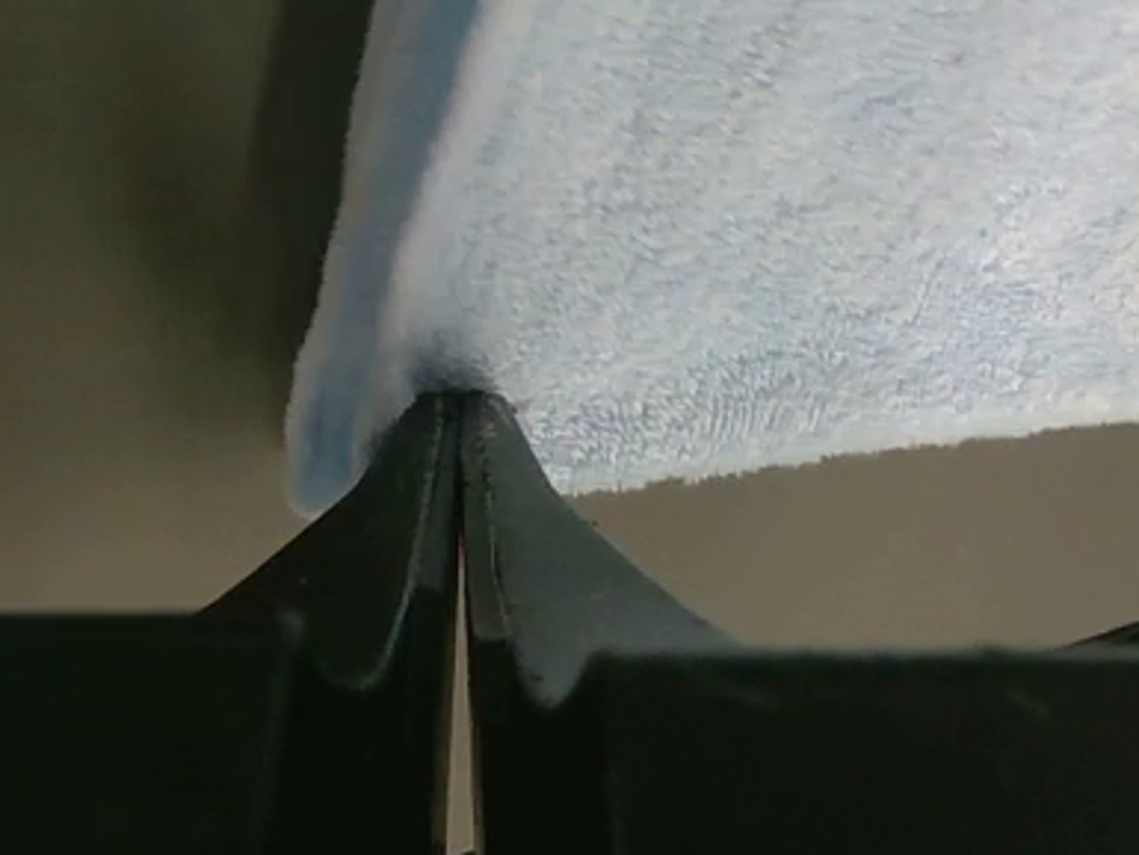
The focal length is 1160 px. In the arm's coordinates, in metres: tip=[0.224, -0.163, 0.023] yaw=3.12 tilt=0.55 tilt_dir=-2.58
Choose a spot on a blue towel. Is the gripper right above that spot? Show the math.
Blue towel: at (871, 63)
Where the gripper would land: (422, 377)
Error right in the picture ≈ 0.055 m
Error up in the picture ≈ 0.040 m
Picture right, in the arm's axes = (cos(yaw), sin(yaw)) = (cos(3.12), sin(3.12)) = (-1.000, 0.022)
Picture up, in the arm's axes = (-sin(yaw), cos(yaw)) = (-0.022, -1.000)
Move = error right · picture right + error up · picture up = 0.055 · (-1.000, 0.022) + 0.040 · (-0.022, -1.000) = (-0.056, -0.039) m
New position = tip + move = (0.224, -0.163) + (-0.056, -0.039) = (0.168, -0.202) m
Distance to move = √((-0.056)² + (-0.039)²) = 0.068 m
Lined up (within 0.02 m)? 0.068 ≥ 0.02, so no
